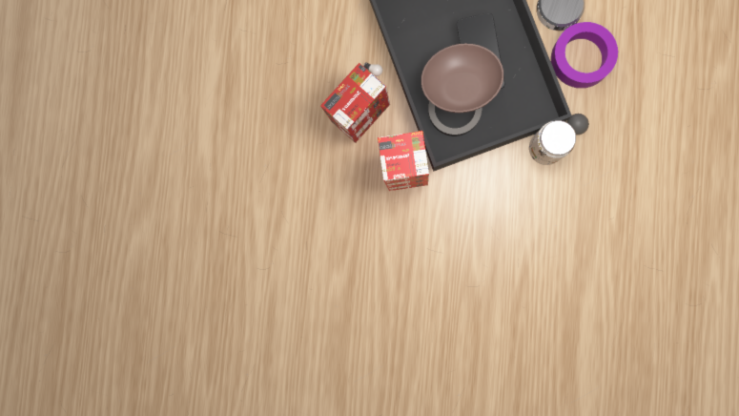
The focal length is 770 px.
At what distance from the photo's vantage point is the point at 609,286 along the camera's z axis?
141.2 centimetres

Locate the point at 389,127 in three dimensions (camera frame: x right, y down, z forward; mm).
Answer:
(38, -154, 1458)

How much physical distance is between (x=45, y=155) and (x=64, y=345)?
1.230 feet

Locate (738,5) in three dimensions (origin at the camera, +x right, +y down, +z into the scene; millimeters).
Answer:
(684, -376, 1426)

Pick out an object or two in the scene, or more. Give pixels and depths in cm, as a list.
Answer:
- box [403,160]: 124.5 cm
- ball [579,123]: 139.4 cm
- can [560,6]: 141.4 cm

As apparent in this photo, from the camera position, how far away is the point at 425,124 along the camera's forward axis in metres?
1.450

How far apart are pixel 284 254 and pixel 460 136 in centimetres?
39.9

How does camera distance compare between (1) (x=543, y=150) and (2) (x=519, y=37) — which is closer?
(1) (x=543, y=150)

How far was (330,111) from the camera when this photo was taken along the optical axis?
4.268ft

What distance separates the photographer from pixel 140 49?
150.1 cm

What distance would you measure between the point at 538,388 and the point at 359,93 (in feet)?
2.055

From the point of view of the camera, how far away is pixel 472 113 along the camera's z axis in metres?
1.445

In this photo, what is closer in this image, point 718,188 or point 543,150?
point 543,150

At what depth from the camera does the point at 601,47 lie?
4.669ft

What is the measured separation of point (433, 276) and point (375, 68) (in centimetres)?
40.6

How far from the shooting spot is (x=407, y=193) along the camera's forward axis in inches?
57.01

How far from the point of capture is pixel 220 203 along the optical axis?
1472 mm
